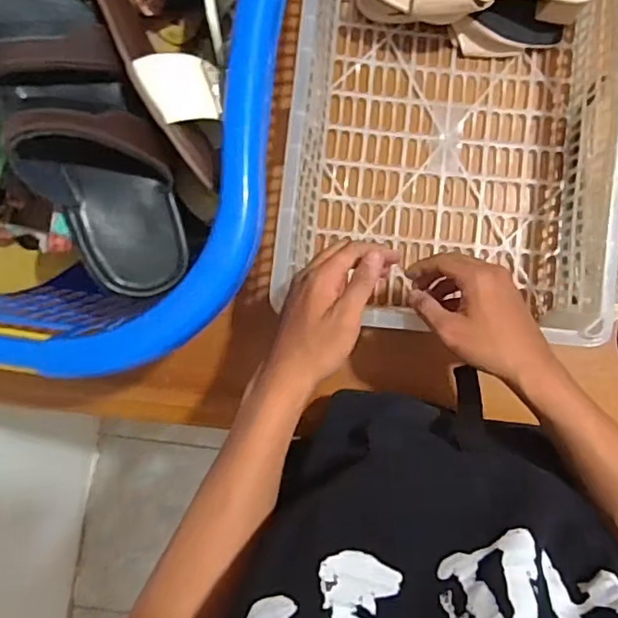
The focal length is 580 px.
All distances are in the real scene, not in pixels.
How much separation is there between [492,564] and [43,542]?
4.313 feet

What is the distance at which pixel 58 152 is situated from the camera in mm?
449

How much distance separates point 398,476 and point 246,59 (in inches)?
13.31

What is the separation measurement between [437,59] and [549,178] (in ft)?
0.627

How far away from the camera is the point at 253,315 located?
693mm

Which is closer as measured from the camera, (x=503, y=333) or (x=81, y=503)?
(x=503, y=333)

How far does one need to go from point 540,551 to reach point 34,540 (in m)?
1.282

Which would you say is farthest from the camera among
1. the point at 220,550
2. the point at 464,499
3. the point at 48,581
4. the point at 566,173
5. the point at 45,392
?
the point at 48,581

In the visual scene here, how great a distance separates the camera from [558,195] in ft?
2.083

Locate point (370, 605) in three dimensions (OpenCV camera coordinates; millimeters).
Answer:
(31, 143, 287)

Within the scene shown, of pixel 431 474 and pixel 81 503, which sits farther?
pixel 81 503

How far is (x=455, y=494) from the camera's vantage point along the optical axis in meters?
0.375

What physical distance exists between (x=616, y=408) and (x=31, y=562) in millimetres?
1232

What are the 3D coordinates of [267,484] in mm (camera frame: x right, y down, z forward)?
(-27, 126, 437)

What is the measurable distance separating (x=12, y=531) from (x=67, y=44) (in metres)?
1.105

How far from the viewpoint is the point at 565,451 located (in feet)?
1.413

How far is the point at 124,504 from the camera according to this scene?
148.4cm

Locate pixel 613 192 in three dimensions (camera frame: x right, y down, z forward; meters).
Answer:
(0.286, -0.109, 0.508)

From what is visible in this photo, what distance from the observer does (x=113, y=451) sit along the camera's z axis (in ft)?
4.871

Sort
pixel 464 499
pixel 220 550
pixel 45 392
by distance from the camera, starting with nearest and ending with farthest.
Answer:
pixel 464 499, pixel 220 550, pixel 45 392

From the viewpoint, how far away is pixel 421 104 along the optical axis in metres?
0.660

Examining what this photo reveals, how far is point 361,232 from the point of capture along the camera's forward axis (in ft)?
2.196

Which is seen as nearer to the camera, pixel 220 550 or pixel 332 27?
pixel 220 550
